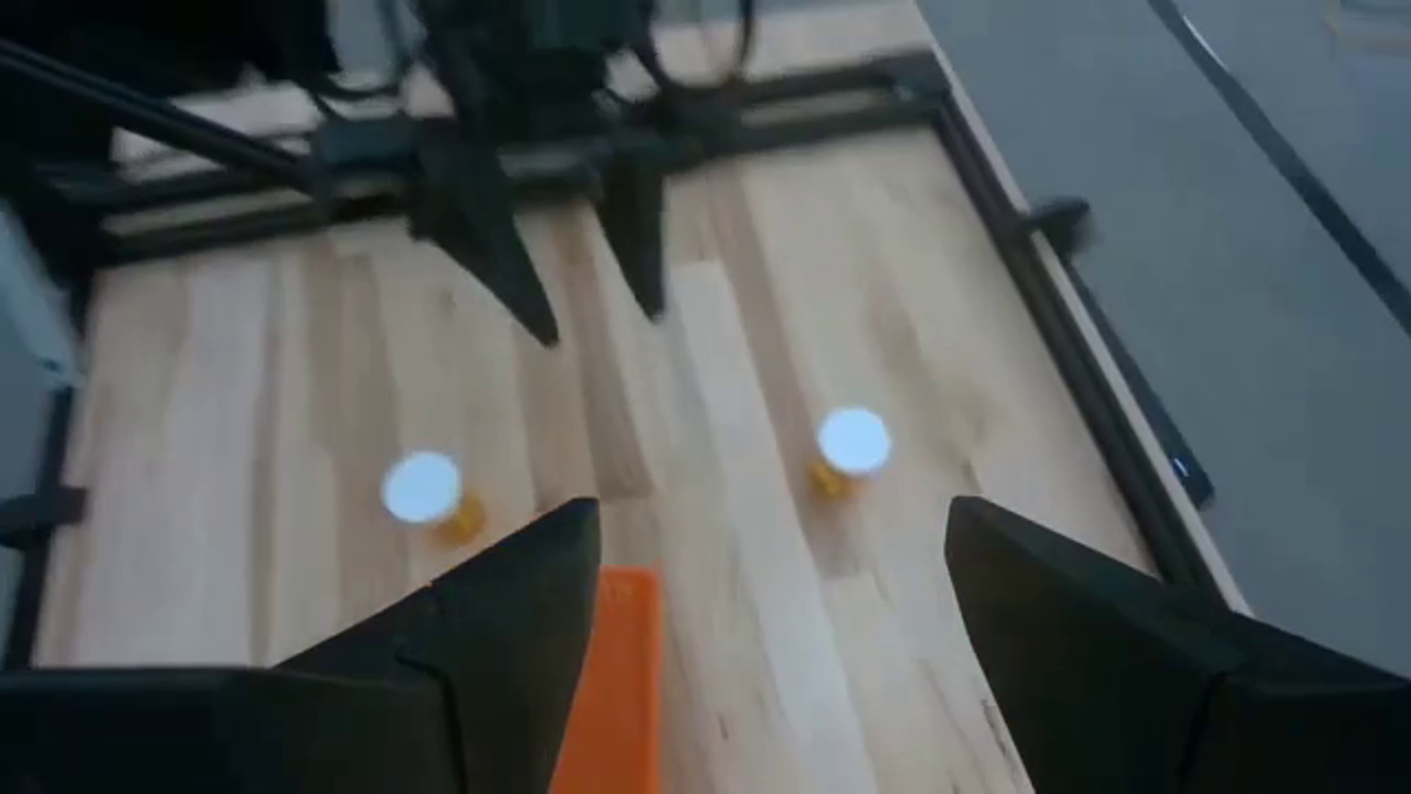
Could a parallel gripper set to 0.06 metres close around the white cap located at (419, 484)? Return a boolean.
true
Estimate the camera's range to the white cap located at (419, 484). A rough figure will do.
0.43 metres
